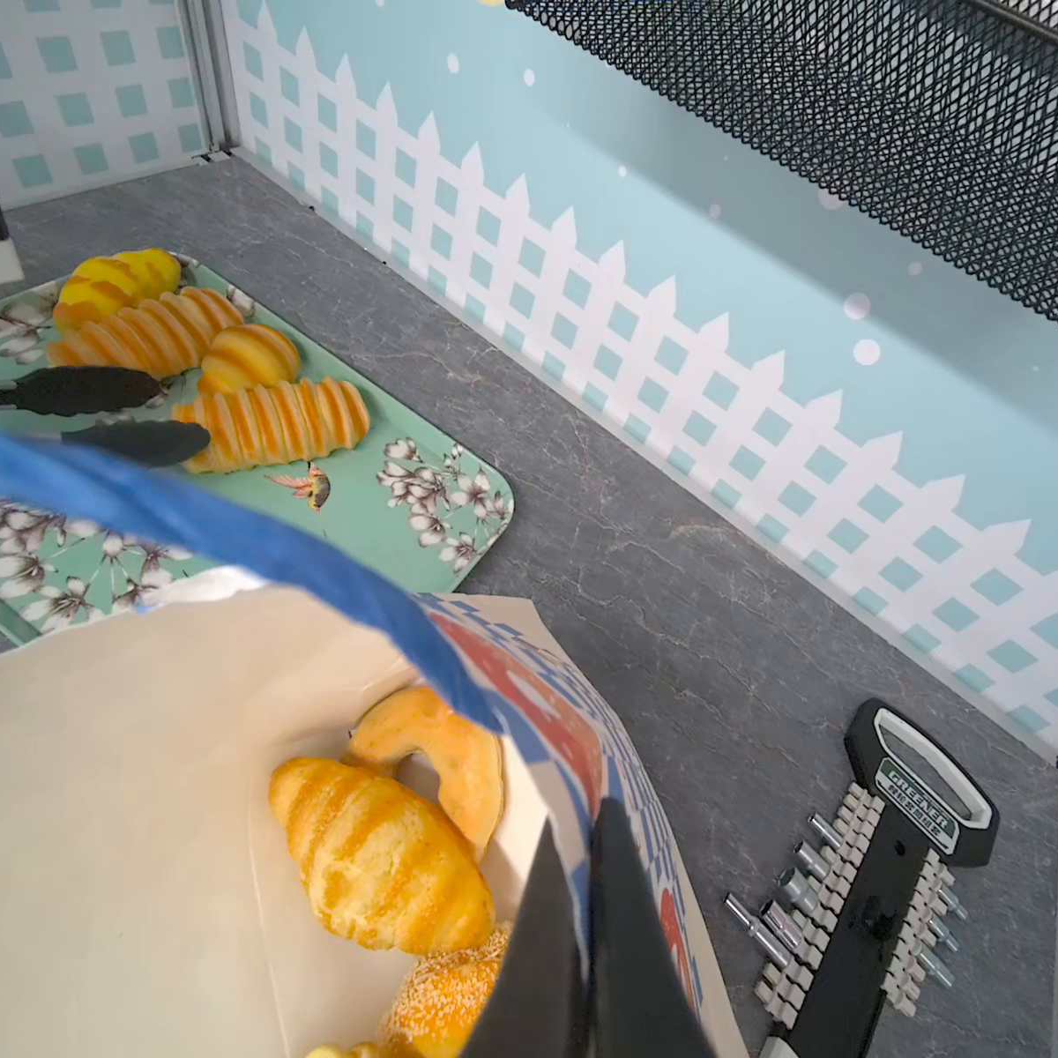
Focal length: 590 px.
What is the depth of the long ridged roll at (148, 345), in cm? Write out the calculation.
Real size ≈ 6.0 cm
Opposite edges: (134, 306), (160, 378)
Size in pixels = sqrt((160 - 134)^2 + (378 - 306)^2) = 77 px
Distance from the camera = focal length * real size / size in pixels = 590 * 6.0 / 77 = 46.0 cm
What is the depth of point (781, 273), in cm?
49.6
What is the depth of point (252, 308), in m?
0.576
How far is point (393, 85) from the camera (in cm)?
61.1
